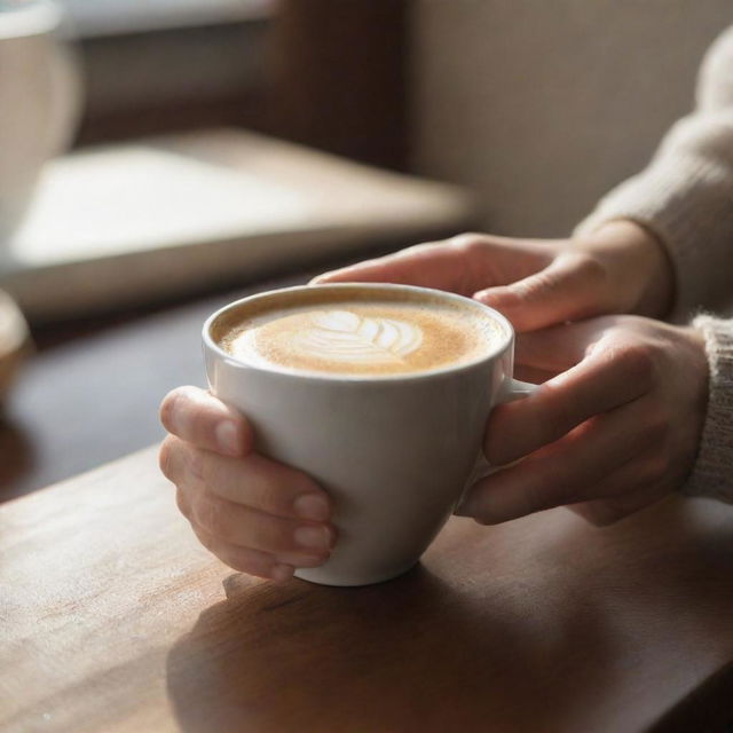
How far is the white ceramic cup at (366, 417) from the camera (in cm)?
43.9
